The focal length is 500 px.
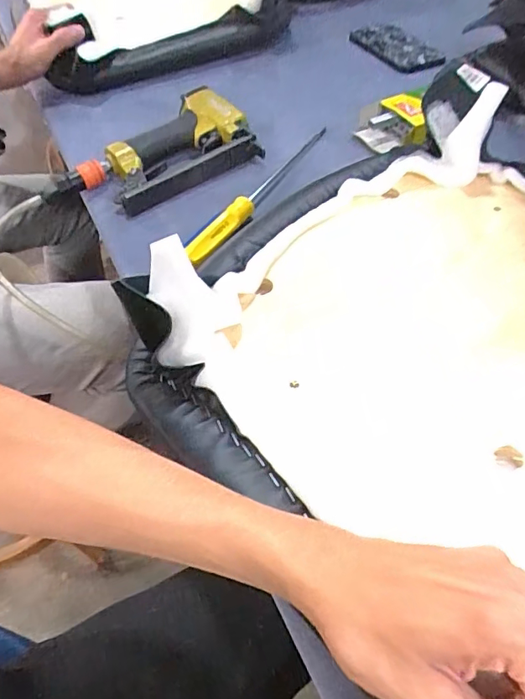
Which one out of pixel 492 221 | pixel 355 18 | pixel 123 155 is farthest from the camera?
pixel 355 18

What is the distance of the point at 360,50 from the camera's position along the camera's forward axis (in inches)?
32.06

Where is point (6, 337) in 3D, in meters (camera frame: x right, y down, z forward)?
(-0.289, -0.014, 0.569)

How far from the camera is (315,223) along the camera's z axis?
0.457 m

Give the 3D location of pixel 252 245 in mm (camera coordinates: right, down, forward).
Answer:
(-9, -93, 451)

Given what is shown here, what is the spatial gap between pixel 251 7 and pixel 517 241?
62.9cm

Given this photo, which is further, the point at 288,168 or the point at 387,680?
the point at 288,168

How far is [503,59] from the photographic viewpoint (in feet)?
2.102

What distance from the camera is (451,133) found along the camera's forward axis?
486 millimetres

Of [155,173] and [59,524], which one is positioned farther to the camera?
[155,173]

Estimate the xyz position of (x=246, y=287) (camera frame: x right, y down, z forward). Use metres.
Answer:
(-0.013, -0.051, 0.411)

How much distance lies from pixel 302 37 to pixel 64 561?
113.5 centimetres

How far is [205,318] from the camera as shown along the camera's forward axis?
0.359 meters

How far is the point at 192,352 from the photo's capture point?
343mm

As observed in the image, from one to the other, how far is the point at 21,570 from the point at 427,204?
3.602 feet

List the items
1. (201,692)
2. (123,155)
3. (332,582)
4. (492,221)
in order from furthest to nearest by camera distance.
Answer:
(123,155) > (492,221) > (201,692) > (332,582)

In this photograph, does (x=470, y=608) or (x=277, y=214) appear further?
(x=277, y=214)

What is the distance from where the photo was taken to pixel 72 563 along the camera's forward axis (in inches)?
43.33

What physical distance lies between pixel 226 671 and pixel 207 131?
570 millimetres

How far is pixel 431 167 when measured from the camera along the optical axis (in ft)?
1.656

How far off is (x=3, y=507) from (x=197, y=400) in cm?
14.3

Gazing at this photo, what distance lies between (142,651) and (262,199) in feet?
1.506

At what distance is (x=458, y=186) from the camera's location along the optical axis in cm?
50.2
